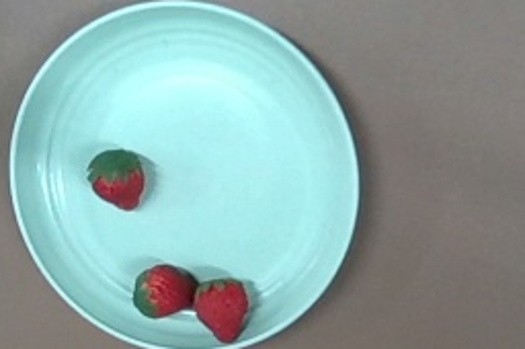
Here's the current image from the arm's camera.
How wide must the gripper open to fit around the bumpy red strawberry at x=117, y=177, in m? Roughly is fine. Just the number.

0.03

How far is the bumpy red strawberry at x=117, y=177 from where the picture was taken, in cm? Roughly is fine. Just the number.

44

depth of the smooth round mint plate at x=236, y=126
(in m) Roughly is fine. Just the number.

0.45

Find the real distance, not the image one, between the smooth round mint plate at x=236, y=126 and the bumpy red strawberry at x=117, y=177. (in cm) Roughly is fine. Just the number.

7

